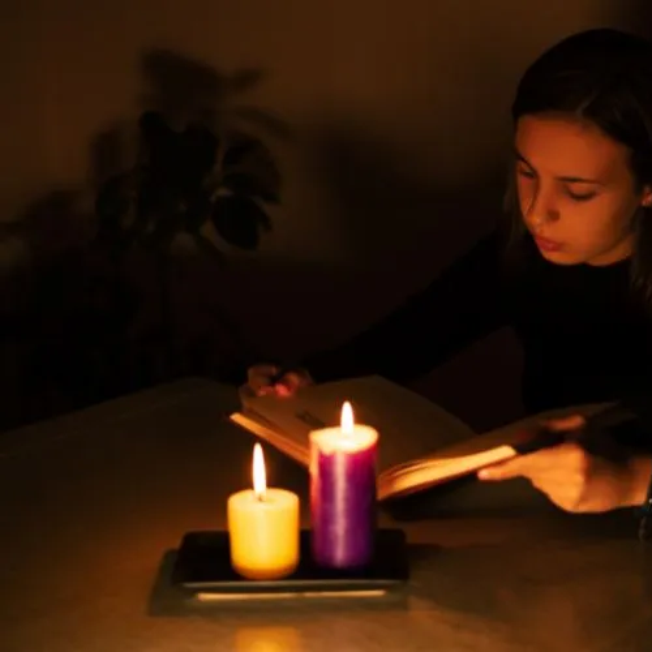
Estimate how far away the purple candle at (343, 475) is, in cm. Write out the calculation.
Edge pixels: (345, 402), (345, 570)
True size ≈ 13.7 cm
Size in pixels = 570 − 402 = 168 px
Focal length ≈ 2710 px
Depth = focal length × true size ÷ size in pixels = 2710 × 13.7 ÷ 168 = 221.0 cm
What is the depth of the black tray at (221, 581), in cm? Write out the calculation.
Edge pixels: (171, 570), (409, 565)
True size ≈ 19.3 cm
Size in pixels = √((409 − 171)² + (570 − 565)²) = 238 px
Depth = focal length × true size ÷ size in pixels = 2710 × 19.3 ÷ 238 = 219.8 cm
